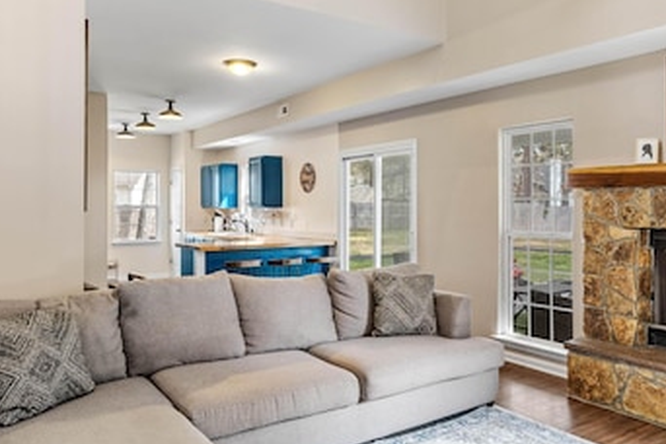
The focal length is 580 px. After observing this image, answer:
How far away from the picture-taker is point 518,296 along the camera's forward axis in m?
4.93

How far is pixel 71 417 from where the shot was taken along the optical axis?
2551 mm

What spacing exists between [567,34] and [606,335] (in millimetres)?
2090

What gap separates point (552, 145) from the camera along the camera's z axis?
4544 mm

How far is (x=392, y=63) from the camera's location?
530cm

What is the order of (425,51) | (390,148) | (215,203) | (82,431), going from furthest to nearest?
1. (215,203)
2. (390,148)
3. (425,51)
4. (82,431)

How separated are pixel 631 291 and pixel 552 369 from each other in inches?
44.4

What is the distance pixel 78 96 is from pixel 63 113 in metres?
0.13

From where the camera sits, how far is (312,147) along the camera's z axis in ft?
25.3

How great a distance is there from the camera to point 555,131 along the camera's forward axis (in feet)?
14.8

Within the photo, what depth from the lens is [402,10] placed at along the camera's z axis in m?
4.41

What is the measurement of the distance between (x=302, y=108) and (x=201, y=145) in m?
3.25

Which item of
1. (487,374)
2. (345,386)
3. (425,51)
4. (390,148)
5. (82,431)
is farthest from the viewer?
(390,148)

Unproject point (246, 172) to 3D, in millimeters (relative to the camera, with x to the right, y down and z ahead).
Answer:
(-1297, -793, 9233)

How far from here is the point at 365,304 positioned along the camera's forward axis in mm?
3942

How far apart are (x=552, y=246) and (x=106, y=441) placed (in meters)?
3.53

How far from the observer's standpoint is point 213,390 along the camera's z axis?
2881 mm

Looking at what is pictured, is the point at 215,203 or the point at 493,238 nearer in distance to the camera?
the point at 493,238

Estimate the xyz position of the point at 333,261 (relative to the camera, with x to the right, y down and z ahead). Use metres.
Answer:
(0.05, 0.48, 7.25)

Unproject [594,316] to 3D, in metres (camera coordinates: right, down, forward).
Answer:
(1.87, 0.67, 3.93)

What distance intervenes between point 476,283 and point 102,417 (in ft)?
11.8

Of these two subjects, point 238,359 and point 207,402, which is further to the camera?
point 238,359
